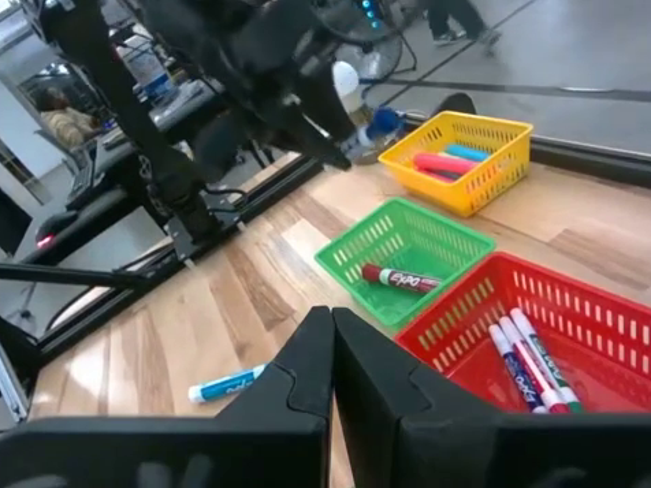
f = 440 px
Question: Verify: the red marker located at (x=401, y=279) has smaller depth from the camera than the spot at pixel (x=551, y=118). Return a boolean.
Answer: true

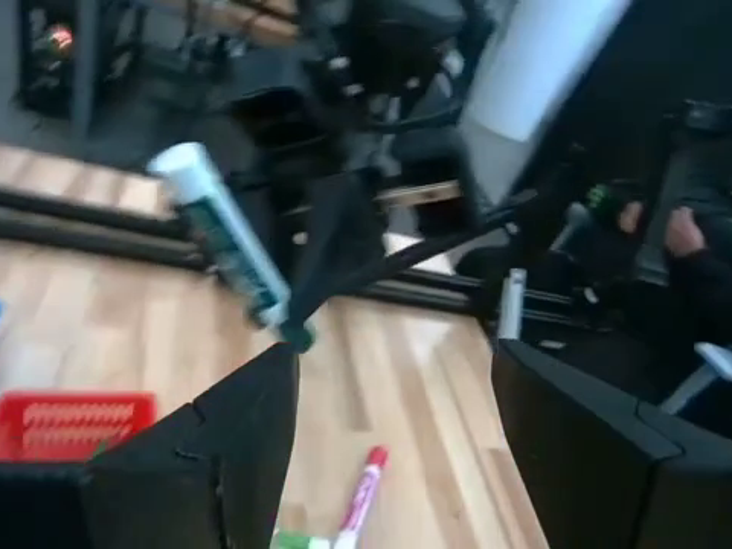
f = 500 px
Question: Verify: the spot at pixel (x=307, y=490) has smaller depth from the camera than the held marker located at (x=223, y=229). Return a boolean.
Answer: false

